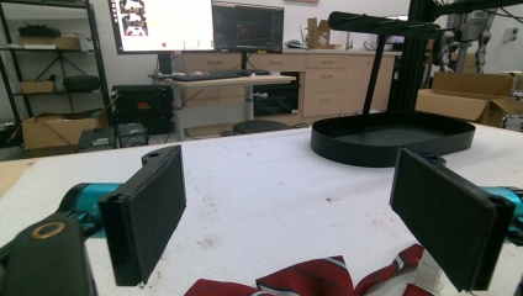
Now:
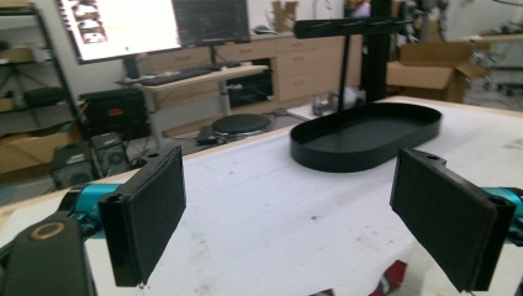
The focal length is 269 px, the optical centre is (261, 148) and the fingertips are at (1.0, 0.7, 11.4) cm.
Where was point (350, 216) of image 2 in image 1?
[367, 202]
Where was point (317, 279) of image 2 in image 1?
[326, 250]
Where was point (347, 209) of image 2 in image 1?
[364, 196]
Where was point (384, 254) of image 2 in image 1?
[400, 238]
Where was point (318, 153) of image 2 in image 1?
[339, 144]
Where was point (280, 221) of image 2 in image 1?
[293, 198]
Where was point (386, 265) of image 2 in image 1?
[402, 248]
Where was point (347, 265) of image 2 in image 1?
[359, 243]
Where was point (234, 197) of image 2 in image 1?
[249, 174]
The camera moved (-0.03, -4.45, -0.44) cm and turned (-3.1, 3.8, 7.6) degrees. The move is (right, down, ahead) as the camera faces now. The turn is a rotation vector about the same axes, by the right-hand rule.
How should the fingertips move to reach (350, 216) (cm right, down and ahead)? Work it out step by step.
Same point in image 1: (367, 202)
Lens distortion: small
Corrected for the turn = (367, 202) rotated by (3.1, -3.8, -7.6) degrees = (351, 173)
Parallax in y = 173 − 216 = -43 px
Pixels from centre = 173 − 148 = 25 px
Depth = (focal length × move down − pixels from centre × move ahead) / parallax = (269 × (-4.45) − 25 × (-0.44)) / (-43) = (-1197.05 − (-11)) / (-43) = -1186.05 / (-43) = 27.6 cm
Right of the camera = (x − centre x) × depth / focal length = (350 − 261) × 27.6 / 269 = 9.1 cm
Down from the camera = (y − centre y) × depth / focal length = (216 − 148) × 27.6 / 269 = 7.0 cm
From the fingertips = (right, down, depth) − fingertips = (9.1, 7.0, 27.6) − (1.0, 0.7, 11.4) = (8.1, 6.3, 16.2) cm
Between the fingers? no
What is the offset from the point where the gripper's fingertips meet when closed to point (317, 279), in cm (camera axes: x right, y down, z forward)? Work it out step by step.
Same point in image 1: (326, 250)
Lens distortion: small
Corrected for the turn = (326, 250) rotated by (3.1, -3.8, -7.6) degrees = (318, 224)
Parallax in y = 224 − 279 = -55 px
Pixels from centre = 224 − 148 = 76 px
Depth = (focal length × move down − pixels from centre × move ahead) / parallax = (269 × (-4.45) − 76 × (-0.44)) / (-55) = (-1197.05 − (-33.44)) / (-55) = -1163.61 / (-55) = 21.2 cm
Right of the camera = (x − centre x) × depth / focal length = (317 − 261) × 21.2 / 269 = 4.4 cm
Down from the camera = (y − centre y) × depth / focal length = (279 − 148) × 21.2 / 269 = 10.3 cm
From the fingertips = (right, down, depth) − fingertips = (4.4, 10.3, 21.2) − (1.0, 0.7, 11.4) = (3.4, 9.6, 9.8) cm
Between the fingers? no
